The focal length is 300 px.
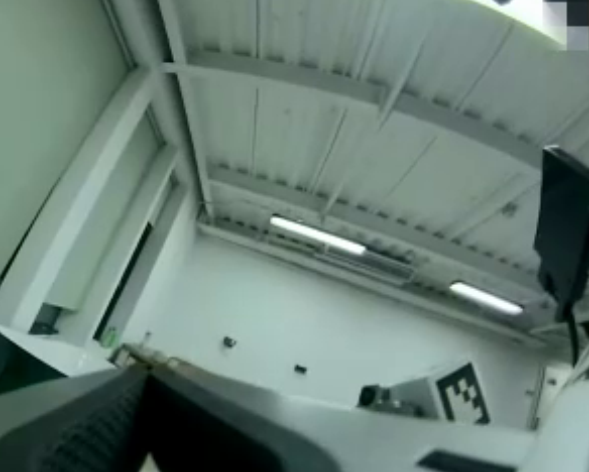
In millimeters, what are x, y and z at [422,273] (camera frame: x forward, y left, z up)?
(4698, -1851, -525)

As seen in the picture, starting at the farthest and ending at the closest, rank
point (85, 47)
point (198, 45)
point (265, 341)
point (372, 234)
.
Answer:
point (265, 341) > point (372, 234) > point (198, 45) > point (85, 47)

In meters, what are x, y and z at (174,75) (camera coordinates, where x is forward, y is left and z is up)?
(2.158, 0.870, 1.318)

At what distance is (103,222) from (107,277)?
1.606 feet

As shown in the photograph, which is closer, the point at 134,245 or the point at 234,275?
the point at 134,245

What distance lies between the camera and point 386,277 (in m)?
4.575

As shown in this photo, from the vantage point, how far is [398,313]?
502.1cm

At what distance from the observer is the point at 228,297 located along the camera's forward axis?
4.396m

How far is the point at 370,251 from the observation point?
159.13 inches

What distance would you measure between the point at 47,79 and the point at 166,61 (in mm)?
1050

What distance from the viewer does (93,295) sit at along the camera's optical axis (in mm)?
2137

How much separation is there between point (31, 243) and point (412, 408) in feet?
6.089

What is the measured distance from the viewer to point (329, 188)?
3.504m

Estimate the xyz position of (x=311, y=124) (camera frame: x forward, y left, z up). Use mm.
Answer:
(2639, -183, 938)

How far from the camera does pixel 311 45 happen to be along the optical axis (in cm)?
192.5

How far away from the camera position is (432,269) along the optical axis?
451.1 cm

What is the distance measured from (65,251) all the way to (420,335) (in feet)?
16.666

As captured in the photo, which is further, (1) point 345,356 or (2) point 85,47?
(1) point 345,356

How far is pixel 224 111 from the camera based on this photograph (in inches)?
104.25

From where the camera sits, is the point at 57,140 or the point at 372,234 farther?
the point at 372,234

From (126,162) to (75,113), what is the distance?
0.786 meters

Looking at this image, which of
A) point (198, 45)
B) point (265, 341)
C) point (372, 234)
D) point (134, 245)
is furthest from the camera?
point (265, 341)

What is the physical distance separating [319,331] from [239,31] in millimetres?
3952
